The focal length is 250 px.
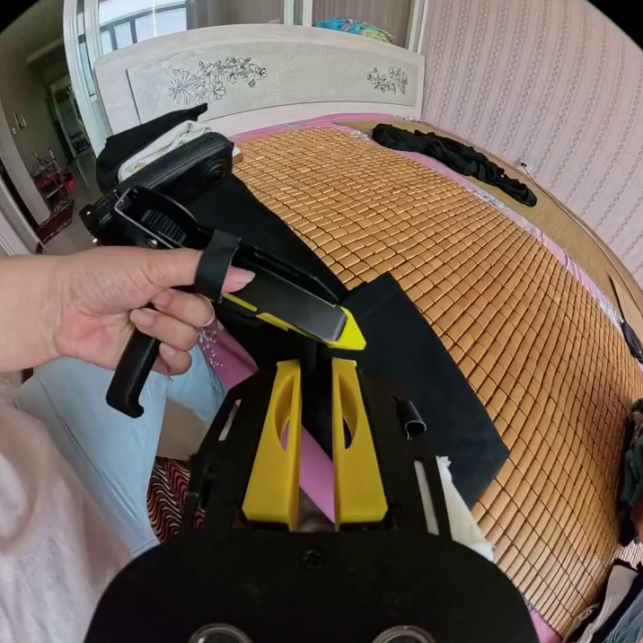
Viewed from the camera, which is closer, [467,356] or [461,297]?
[467,356]

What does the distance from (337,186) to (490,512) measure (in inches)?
27.08

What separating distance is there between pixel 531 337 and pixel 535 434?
18.4cm

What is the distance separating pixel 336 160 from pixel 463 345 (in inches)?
25.80

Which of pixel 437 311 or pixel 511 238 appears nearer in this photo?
pixel 437 311

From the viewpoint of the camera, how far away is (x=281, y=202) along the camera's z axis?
1.688 feet

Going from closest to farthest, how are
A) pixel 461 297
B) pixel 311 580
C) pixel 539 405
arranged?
pixel 311 580 → pixel 539 405 → pixel 461 297

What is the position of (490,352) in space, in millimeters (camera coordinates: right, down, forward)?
(261, 39, 336)

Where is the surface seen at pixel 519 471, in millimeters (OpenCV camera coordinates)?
(265, 183, 230)

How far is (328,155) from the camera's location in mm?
718

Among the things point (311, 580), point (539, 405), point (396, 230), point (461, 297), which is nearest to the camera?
point (311, 580)

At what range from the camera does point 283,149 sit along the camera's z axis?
0.739 metres

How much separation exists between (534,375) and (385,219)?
0.410 metres

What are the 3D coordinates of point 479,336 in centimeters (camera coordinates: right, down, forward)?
(24.8, 1.6, 35.4)

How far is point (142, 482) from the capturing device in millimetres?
185

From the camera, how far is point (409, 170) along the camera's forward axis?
71.2cm

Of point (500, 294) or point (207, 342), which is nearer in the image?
point (207, 342)

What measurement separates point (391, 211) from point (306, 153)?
1.334 ft

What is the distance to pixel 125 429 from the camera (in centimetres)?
20.0

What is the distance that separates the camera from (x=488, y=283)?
431mm

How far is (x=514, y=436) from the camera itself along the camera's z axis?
0.257 m

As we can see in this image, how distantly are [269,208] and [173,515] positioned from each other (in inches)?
22.23

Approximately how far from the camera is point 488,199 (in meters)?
0.691
